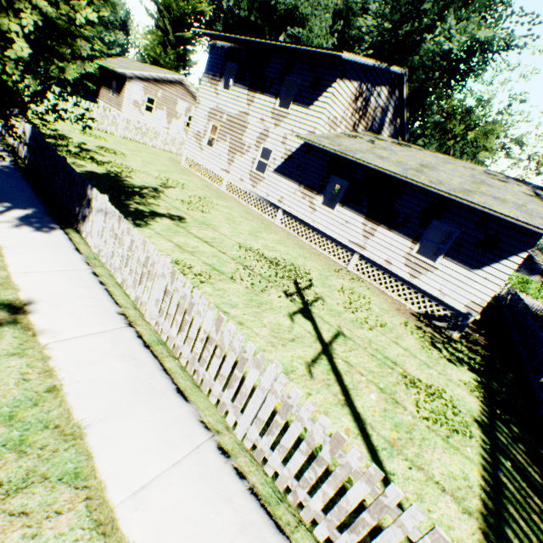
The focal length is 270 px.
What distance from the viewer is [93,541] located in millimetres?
2225

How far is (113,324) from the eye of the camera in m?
4.30

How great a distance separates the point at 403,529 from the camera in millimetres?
2352

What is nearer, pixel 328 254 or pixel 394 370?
pixel 394 370

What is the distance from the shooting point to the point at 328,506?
130 inches

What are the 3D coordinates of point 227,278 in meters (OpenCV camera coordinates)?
(-1.19, 0.20, 7.42)

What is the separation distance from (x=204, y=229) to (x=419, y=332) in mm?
8592

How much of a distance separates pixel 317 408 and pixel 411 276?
878 cm

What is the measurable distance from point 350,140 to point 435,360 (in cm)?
1100

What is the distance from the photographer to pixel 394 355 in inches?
288

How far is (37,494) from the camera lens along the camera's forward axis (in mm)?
2336

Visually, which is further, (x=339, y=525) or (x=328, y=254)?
(x=328, y=254)

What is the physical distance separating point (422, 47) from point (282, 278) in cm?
2480

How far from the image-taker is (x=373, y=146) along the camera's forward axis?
1361cm

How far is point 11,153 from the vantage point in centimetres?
480

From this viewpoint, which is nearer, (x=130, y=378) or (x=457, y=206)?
(x=130, y=378)

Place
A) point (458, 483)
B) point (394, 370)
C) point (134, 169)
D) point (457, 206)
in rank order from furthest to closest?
point (134, 169) → point (457, 206) → point (394, 370) → point (458, 483)

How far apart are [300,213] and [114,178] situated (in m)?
8.67

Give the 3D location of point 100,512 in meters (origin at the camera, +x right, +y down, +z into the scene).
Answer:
(-1.51, 2.12, 2.39)

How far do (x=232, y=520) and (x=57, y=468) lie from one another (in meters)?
1.75

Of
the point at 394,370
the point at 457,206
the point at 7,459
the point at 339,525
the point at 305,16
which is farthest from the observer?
the point at 305,16

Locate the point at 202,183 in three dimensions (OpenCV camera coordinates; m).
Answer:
(-4.45, -5.66, 17.48)

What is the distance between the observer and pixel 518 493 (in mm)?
4715
